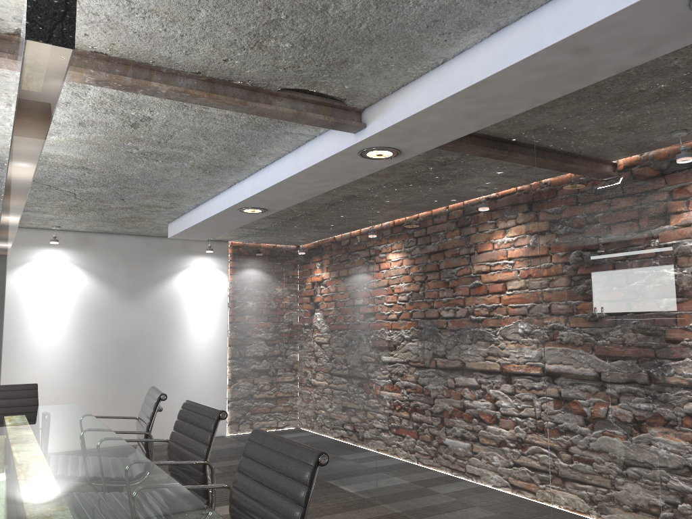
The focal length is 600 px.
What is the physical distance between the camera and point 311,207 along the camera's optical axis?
16.2 feet

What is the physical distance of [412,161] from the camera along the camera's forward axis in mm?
3583

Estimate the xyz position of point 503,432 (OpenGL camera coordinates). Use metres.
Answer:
(0.81, -0.89, -3.10)

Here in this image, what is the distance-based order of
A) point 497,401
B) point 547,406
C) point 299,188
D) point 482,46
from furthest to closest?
point 299,188 > point 497,401 > point 547,406 > point 482,46

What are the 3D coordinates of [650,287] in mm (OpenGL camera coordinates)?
(1244, -115, -2450)

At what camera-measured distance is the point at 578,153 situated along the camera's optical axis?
110 inches

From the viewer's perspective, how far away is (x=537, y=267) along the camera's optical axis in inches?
116

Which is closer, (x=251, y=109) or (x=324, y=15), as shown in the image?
(x=324, y=15)

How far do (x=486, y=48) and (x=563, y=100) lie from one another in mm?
747

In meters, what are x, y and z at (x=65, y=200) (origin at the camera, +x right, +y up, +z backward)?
(-2.13, 0.45, -4.56)

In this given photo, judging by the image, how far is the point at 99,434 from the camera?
2.66 meters

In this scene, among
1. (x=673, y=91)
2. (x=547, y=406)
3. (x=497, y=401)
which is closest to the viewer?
(x=673, y=91)

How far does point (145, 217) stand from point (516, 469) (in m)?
3.76

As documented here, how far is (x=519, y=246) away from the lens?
3.07 meters

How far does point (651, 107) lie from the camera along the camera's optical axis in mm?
2482

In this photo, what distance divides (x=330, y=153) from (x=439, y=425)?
5.64 ft

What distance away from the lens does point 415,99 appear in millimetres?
2384

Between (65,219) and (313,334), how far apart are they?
2.47m

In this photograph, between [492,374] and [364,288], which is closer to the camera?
[492,374]

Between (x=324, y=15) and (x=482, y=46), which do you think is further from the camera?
(x=482, y=46)

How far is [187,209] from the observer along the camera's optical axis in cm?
495

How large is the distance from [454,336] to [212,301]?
3.81m

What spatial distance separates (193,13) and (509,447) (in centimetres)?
247
